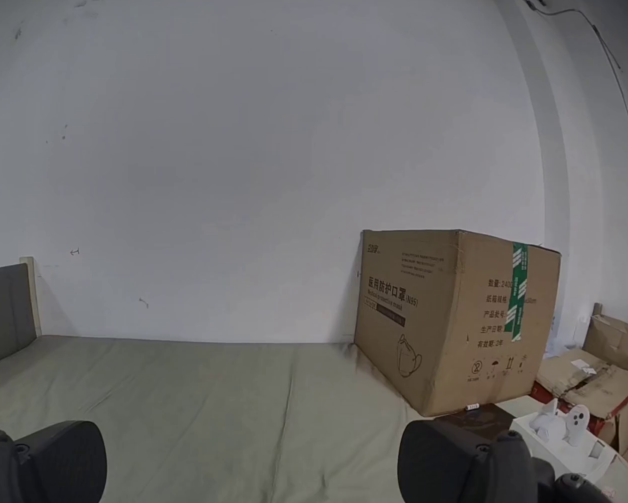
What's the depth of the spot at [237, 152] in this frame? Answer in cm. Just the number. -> 107.6
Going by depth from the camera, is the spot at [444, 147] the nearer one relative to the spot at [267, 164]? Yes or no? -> No.
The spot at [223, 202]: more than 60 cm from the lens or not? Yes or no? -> Yes.
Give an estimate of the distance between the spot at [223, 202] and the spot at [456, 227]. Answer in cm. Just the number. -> 110.5
